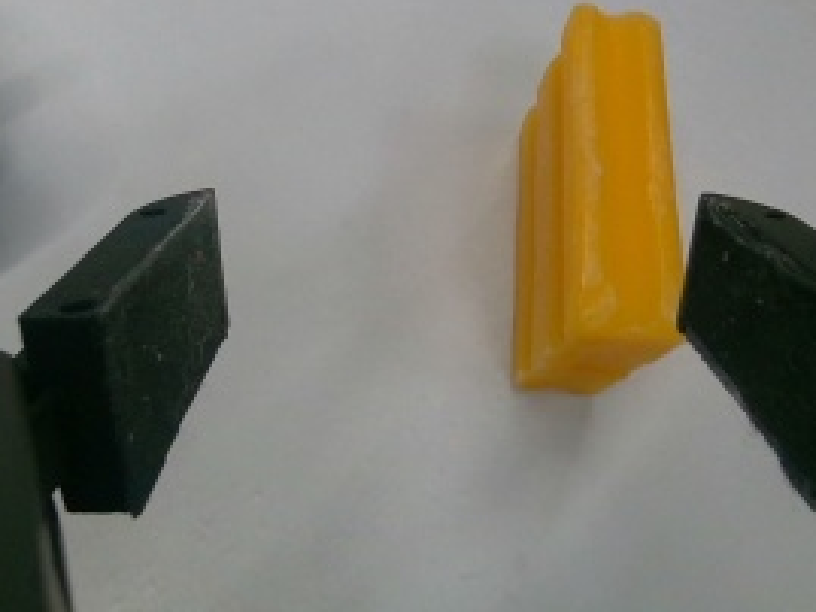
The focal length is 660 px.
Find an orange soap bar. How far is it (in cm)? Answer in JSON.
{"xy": [599, 240], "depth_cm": 17.0}
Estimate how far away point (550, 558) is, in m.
0.199
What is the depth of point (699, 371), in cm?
22.9
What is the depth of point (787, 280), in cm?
8.3
